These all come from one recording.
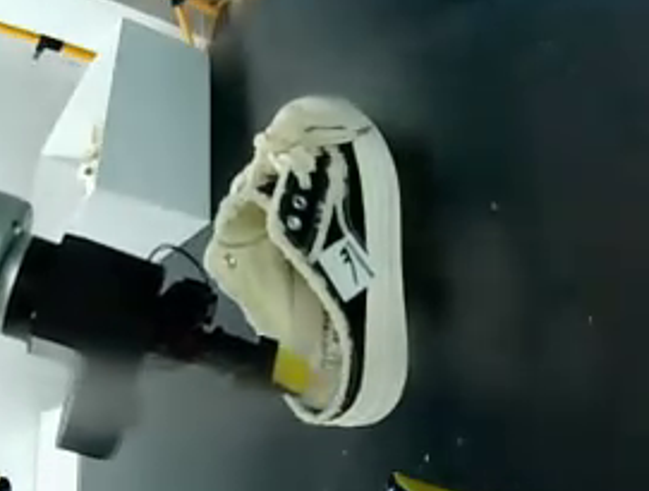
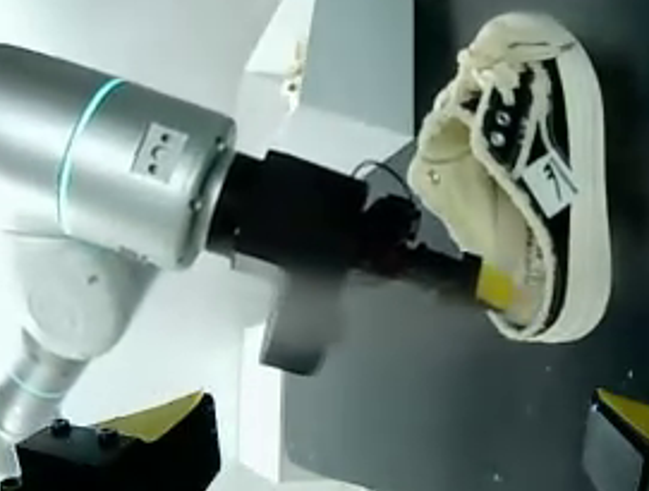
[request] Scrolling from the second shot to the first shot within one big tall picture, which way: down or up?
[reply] Up
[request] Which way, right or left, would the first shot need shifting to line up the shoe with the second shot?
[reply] Right
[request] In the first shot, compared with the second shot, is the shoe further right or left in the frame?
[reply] Left
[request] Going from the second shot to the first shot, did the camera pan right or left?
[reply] Right
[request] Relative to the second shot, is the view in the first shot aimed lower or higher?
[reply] Higher
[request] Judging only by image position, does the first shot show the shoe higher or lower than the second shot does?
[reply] Lower
